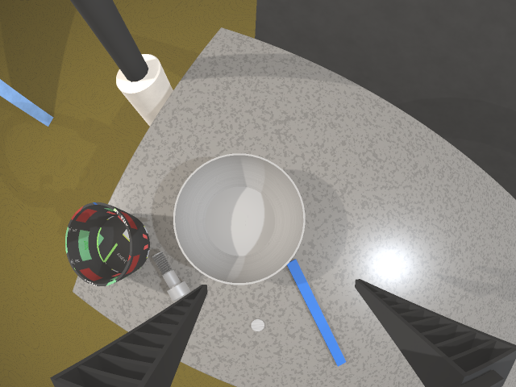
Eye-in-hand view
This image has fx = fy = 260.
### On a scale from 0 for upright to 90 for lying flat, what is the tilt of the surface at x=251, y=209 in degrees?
90

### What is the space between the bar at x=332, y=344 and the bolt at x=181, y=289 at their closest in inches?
5.8

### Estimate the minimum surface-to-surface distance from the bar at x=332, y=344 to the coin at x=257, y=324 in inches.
2.8

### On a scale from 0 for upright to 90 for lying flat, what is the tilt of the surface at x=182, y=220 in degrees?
19

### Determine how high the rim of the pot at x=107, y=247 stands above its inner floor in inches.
3.0

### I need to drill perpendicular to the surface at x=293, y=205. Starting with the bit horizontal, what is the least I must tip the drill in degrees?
22

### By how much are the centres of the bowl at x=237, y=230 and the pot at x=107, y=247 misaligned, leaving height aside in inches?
7.6

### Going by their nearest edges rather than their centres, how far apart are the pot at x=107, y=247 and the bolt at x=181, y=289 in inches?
0.4

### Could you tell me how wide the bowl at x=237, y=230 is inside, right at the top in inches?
6.4

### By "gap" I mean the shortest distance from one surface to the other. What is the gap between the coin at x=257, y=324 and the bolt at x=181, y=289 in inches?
4.1

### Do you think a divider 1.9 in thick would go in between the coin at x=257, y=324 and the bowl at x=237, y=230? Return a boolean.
True

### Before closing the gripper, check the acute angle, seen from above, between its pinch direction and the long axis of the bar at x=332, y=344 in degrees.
65

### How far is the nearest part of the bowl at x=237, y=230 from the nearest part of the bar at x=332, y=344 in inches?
1.2

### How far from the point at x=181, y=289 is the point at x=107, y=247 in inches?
5.7

